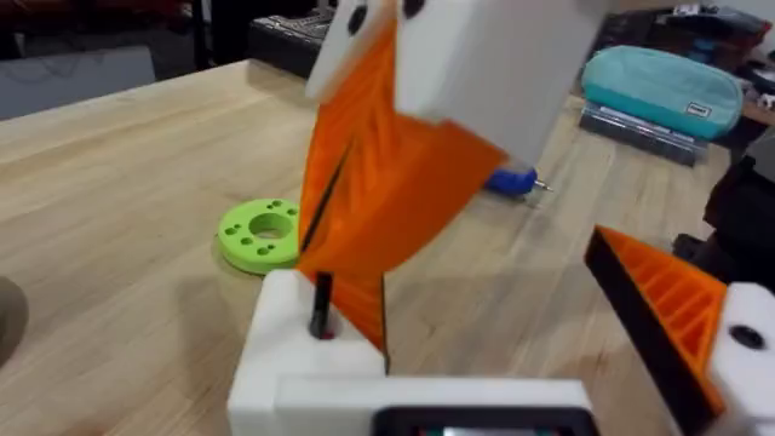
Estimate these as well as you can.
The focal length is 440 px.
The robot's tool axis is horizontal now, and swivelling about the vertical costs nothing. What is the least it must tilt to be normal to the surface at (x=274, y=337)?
77°
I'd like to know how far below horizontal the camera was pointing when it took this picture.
37°
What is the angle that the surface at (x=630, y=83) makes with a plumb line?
35°
